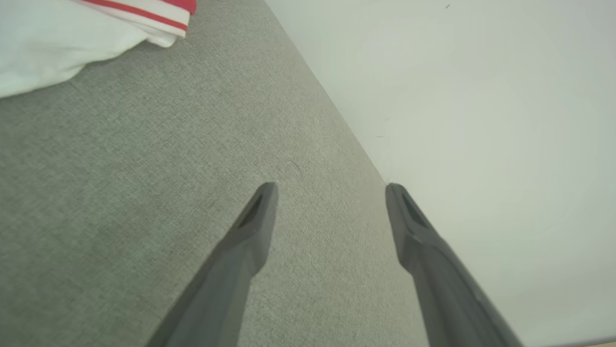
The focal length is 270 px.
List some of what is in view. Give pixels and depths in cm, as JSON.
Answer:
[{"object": "garment", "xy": [77, 10], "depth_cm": 13.4}]

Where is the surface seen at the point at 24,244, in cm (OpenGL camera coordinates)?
(-11.8, -2.9, -10.9)

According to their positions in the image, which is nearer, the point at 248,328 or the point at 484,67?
the point at 248,328

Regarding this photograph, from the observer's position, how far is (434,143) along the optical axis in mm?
659

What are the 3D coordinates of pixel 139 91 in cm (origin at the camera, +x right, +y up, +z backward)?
(-10.3, 5.0, -16.7)

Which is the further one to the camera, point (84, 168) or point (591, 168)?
point (591, 168)

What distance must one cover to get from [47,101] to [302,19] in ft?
1.741

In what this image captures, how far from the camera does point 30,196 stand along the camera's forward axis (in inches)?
4.53

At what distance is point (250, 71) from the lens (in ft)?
0.871

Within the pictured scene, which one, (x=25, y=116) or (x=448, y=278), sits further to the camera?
(x=25, y=116)

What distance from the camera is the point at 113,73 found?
0.520 feet

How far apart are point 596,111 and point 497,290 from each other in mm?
687

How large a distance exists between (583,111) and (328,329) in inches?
28.84

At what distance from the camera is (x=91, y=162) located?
136 mm

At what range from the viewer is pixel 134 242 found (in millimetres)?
139

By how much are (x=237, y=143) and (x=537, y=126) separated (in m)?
0.705

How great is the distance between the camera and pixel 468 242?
81.6 cm

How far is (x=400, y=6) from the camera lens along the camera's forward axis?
0.520 m
